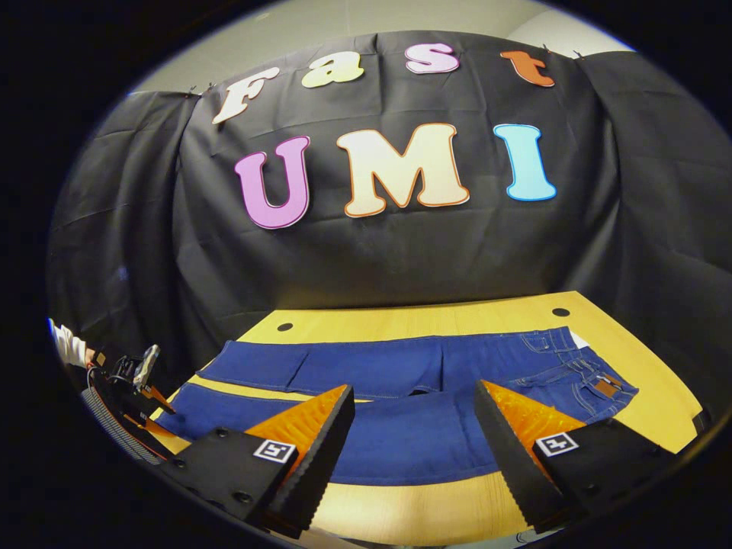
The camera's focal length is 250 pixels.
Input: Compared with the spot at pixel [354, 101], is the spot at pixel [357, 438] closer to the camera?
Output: Yes
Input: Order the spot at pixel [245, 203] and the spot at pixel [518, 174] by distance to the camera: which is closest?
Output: The spot at pixel [518, 174]
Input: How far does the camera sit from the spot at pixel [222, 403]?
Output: 0.405 m
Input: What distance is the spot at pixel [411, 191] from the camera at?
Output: 0.659 m
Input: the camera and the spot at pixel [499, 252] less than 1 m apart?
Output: Yes
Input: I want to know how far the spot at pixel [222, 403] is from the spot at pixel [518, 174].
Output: 1.046 m
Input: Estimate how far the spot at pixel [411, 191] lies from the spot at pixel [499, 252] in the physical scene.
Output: 0.343 m
